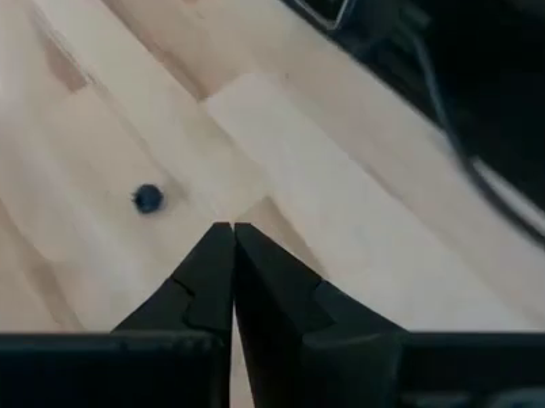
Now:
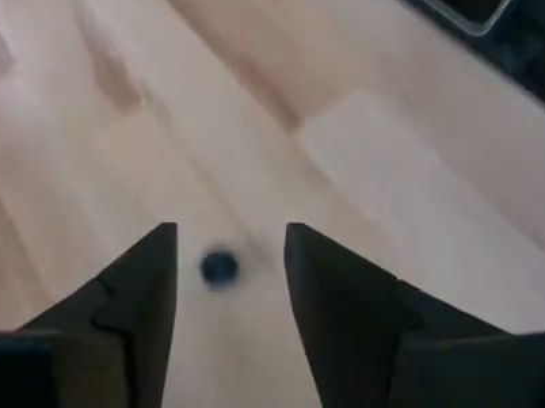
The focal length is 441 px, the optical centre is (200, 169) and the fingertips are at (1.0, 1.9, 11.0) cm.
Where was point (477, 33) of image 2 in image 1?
[332, 28]
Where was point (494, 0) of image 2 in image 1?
[338, 5]
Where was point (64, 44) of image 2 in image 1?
[21, 40]
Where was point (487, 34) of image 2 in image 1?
[337, 29]
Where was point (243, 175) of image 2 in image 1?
[166, 136]
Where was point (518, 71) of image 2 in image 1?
[363, 55]
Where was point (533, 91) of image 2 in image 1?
[373, 69]
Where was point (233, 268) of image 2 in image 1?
[158, 199]
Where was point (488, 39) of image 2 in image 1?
[339, 33]
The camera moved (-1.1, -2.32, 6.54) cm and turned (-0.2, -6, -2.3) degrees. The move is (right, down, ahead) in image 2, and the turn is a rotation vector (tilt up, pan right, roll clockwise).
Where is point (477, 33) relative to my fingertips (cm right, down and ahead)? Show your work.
In image 1: (332, 28)
Lens distortion: small
With the camera's turn undone = (332, 28) rotated by (0.2, 6, 2.3) degrees = (390, 27)
Parallax in x = 390 − 477 = -87 px
Pixels from centre = 390 − 200 = 190 px
Depth = (focal length × move right − pixels from centre × move ahead) / parallax = (441 × (-1.1) − 190 × 6.54) / (-87) = (-485.1 − 1242.6) / (-87) = -1727.7 / (-87) = 19.9 cm
Right of the camera ≈ 12.7 cm
Down from the camera ≈ -6.2 cm
From the fingertips = (right, down, depth) − fingertips = (12.7, -6.2, 19.9) − (1.0, 1.9, 11.0) = (11.7, -8.1, 8.9) cm
Between the fingers? no
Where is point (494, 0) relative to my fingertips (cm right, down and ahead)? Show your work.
In image 1: (338, 5)
Lens distortion: small
With the camera's turn undone = (338, 5) rotated by (0.2, 6, 2.3) degrees = (398, 3)
Parallax in x = 398 − 494 = -96 px
Pixels from centre = 398 − 200 = 198 px
Depth = (focal length × move right − pixels from centre × move ahead) / parallax = (441 × (-1.1) − 198 × 6.54) / (-96) = (-485.1 − 1294.92) / (-96) = -1780.02 / (-96) = 18.5 cm
Right of the camera ≈ 12.5 cm
Down from the camera ≈ -7.2 cm
From the fingertips = (right, down, depth) − fingertips = (12.5, -7.2, 18.5) − (1.0, 1.9, 11.0) = (11.5, -9.1, 7.5) cm
Between the fingers? no
